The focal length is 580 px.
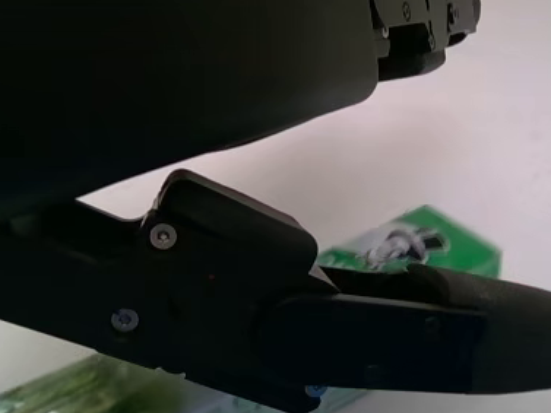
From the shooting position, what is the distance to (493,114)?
303 millimetres

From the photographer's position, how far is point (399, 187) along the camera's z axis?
266mm

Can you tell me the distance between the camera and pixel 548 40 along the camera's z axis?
37.4cm

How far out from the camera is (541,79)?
0.328 m
